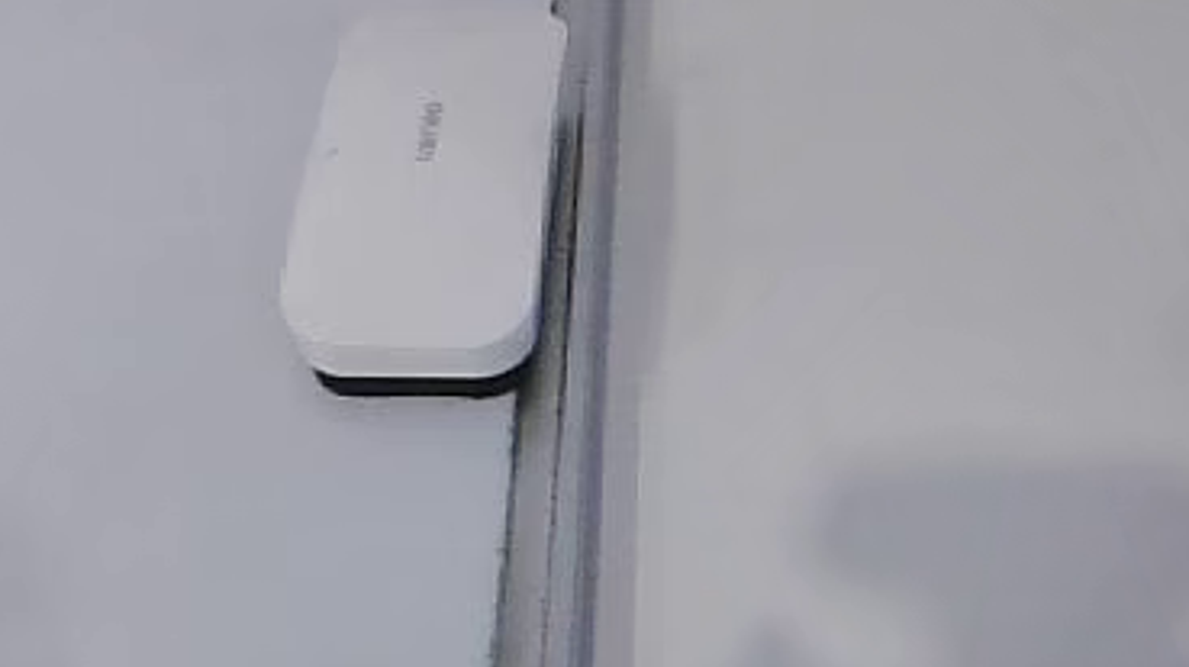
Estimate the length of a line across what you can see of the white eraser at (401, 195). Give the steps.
Actual size: about 6.2 cm
Endpoints: (304, 186), (545, 210)
Size in the image = sqrt((545 - 304)^2 + (210 - 186)^2) = 242 px
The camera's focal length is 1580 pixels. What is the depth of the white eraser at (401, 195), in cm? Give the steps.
Depth = focal length * actual size / size in the image = 1580 * 6.2 / 242 = 40.5 cm
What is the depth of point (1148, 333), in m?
0.422
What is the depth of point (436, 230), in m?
0.393
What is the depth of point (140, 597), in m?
0.362
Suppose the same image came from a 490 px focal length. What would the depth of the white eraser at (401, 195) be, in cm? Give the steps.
Depth = focal length * actual size / size in the image = 490 * 6.2 / 242 = 12.6 cm
